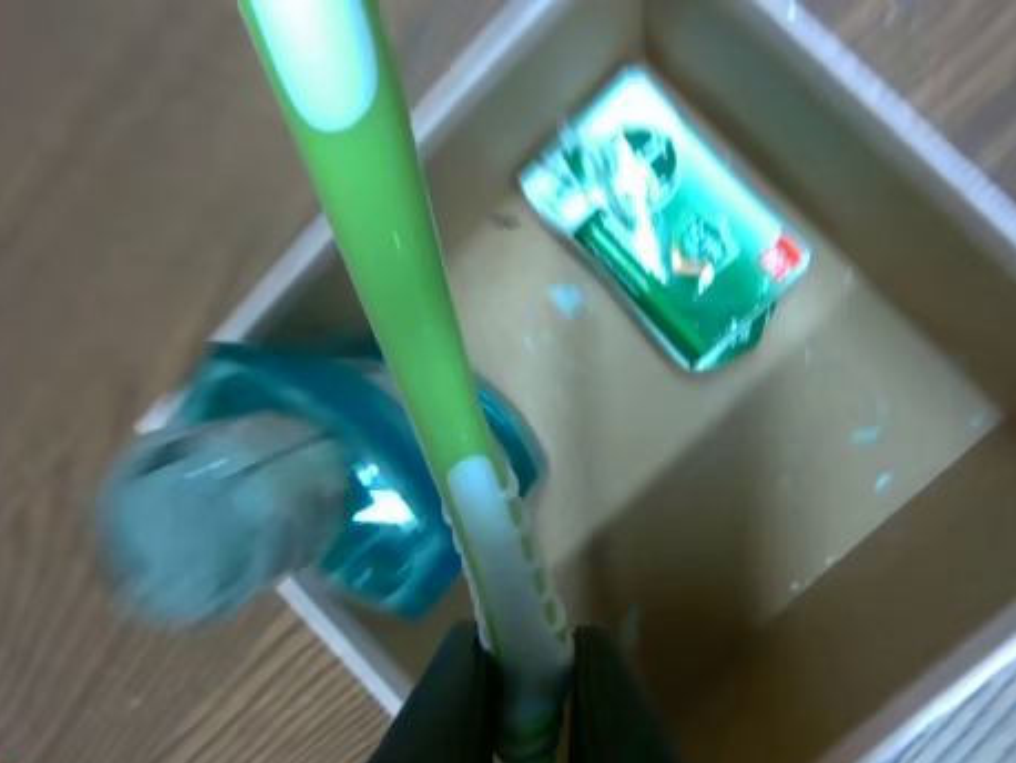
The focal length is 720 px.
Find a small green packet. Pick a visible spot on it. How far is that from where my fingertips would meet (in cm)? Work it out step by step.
Where the fingertips would meet: pixel (516, 656), depth: about 9.5 cm
Small green packet: pixel (633, 187), depth: about 23.6 cm
Ahead = object depth - fingertip depth = 23.6 - 9.5 = 14.1 cm
Right of the fingertips: about 3.7 cm
Down from the fingertips: about -10.4 cm
Straight-line distance = sqrt(ahead^2 + right^2 + down^2) = sqrt(14.1^2 + 3.7^2 + (-10.4)^2) = 17.9 cm
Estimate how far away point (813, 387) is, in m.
0.259
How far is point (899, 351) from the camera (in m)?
0.254
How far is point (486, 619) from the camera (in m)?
0.084
